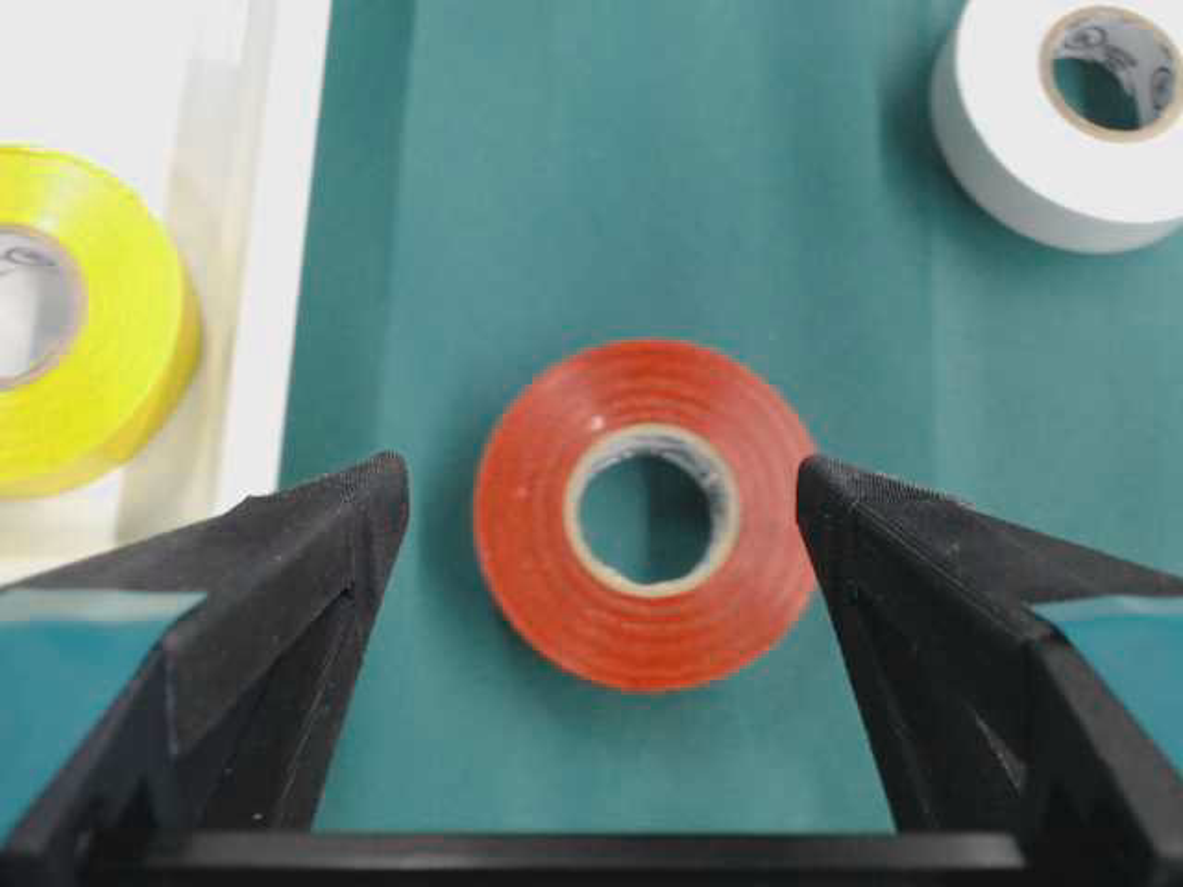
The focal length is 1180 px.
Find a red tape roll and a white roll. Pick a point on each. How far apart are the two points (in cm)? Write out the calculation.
Red tape roll: at (679, 401), depth ~ 25.0 cm
White roll: at (1082, 185), depth ~ 27.1 cm
Offset in the image plane ~ 10.8 cm
Depth offset = 27.1 - 25.0 = 2.1 cm
Total distance = sqrt(offset in the image plane**2 + depth offset**2) = sqrt(10.8**2 + 2.1**2) = 11.0 cm
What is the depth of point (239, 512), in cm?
13.5
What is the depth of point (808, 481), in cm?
16.4
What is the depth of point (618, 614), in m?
0.239
